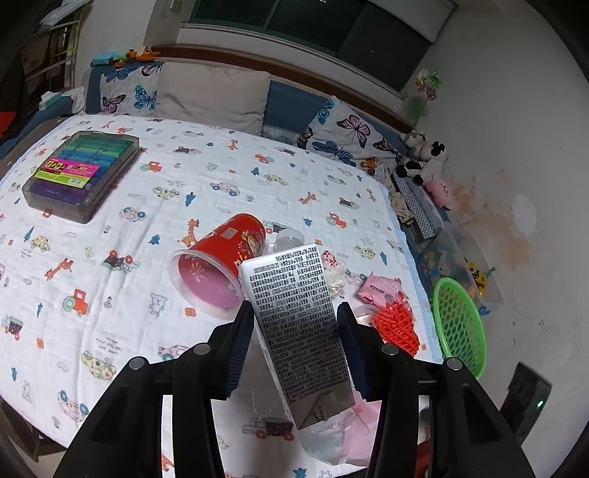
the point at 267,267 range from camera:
10.8 centimeters
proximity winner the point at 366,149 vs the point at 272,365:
the point at 272,365
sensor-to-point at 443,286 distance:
47.3 centimeters
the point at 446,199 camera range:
109.4 centimeters
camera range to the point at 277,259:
11.0 centimeters
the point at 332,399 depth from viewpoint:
10.7 centimeters
